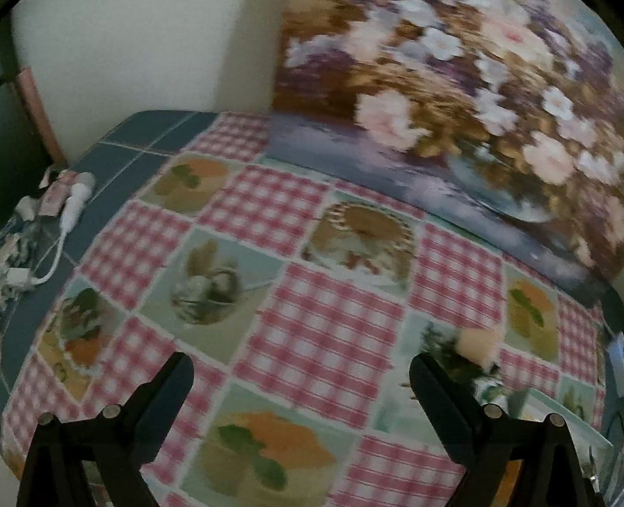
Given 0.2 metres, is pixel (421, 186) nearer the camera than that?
No.
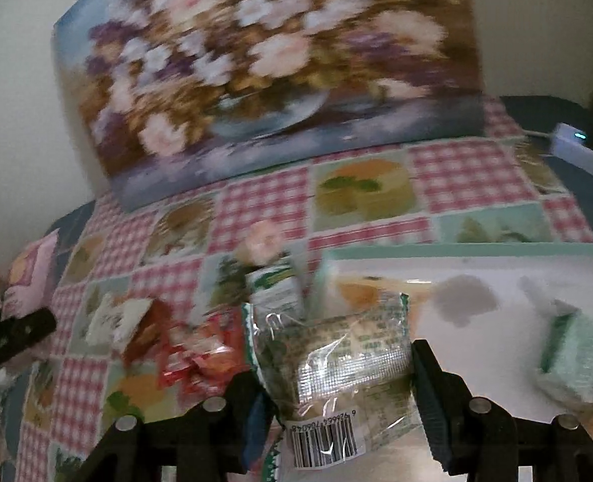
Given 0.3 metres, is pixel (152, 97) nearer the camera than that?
No.
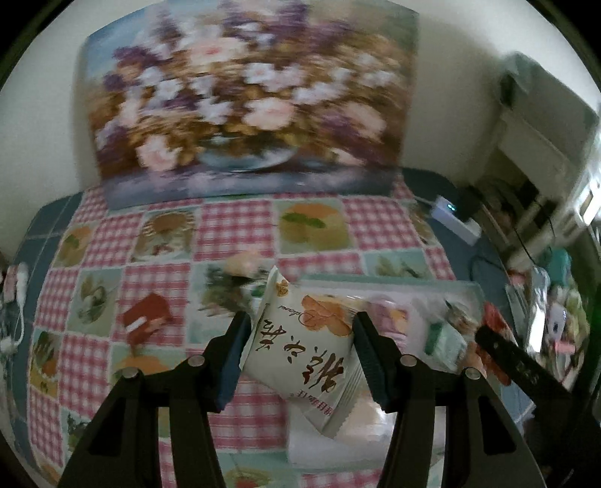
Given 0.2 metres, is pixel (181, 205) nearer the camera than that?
No.
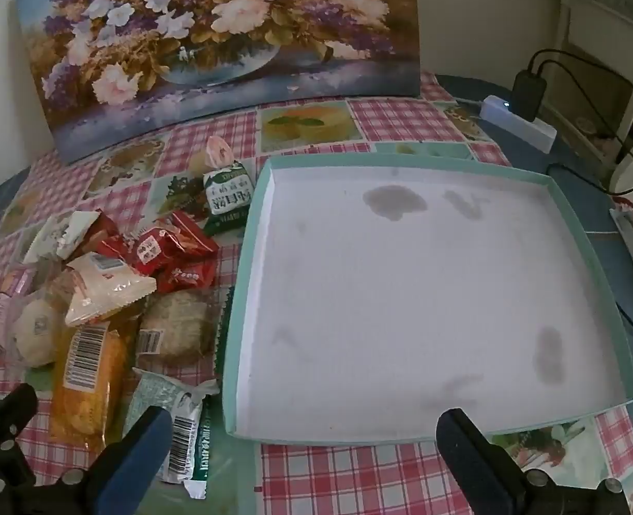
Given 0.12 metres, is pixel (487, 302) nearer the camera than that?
No.
